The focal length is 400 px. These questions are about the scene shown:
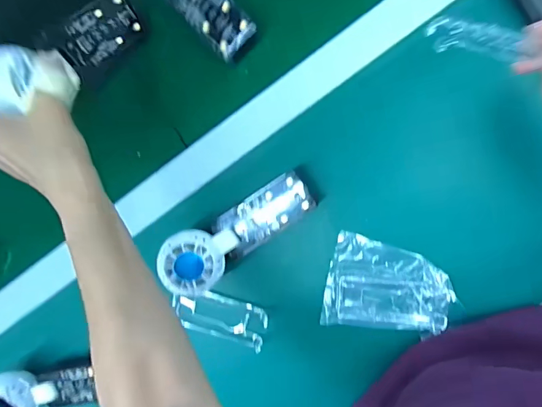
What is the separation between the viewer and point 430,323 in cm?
38.1

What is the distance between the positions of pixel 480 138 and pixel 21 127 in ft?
1.387

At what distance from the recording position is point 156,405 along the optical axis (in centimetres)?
27.7

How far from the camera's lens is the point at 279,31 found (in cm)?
43.6

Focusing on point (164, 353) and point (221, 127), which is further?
point (221, 127)

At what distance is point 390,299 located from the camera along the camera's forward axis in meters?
0.397

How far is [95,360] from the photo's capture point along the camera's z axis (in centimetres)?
30.0

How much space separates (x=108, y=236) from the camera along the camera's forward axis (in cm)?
32.5

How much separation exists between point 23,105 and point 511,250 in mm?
466

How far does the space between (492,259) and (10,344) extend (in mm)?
579

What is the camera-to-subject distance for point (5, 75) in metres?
0.337

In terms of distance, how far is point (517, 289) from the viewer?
0.390 metres

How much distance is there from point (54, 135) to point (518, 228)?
0.438 meters

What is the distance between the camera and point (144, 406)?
0.904 feet

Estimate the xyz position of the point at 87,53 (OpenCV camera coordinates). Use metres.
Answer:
(-0.165, -0.138, 0.402)

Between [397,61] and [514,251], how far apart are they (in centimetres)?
24.0

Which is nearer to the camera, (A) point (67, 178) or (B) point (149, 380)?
(B) point (149, 380)

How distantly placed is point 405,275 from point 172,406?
24.2 cm

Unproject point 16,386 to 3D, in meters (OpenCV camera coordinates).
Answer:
(-0.280, 0.206, 0.485)

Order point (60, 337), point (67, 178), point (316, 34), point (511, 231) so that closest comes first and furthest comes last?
point (67, 178)
point (511, 231)
point (316, 34)
point (60, 337)

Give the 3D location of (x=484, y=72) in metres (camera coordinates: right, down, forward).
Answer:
(0.223, -0.136, 0.392)

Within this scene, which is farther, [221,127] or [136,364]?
[221,127]

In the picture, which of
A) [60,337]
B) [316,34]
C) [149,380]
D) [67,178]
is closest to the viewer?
[149,380]
